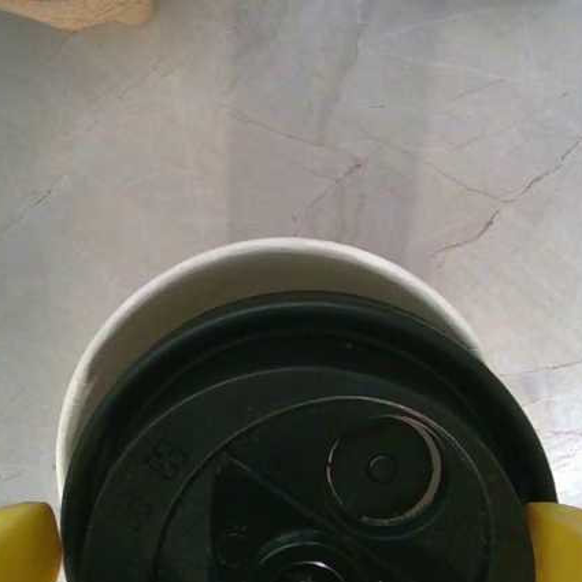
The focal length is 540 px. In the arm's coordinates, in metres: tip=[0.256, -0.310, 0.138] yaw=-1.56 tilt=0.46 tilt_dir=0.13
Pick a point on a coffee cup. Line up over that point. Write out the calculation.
Coffee cup: pixel (306, 507)
Spot straight below the gripper: (288, 533)
Error right in the image ≈ 0.003 m
Error up in the image ≈ 0.008 m
Image right, in the arm's axes = (cos(yaw), sin(yaw)) = (cos(-1.56), sin(-1.56)) = (0.011, -1.000)
Image up, in the arm's axes = (-sin(yaw), cos(yaw)) = (1.000, 0.011)
Move = error right × image right + error up × image up = 0.003 × (0.011, -1.000) + 0.008 × (1.000, 0.011) = (0.008, -0.003) m
New position = tip + move = (0.256, -0.310) + (0.008, -0.003) = (0.264, -0.313) m
Length of the move = √(0.008² + (-0.003)²) = 0.009 m
Lined up before the move (within 0.02 m)? 0.009 < 0.02, so yes
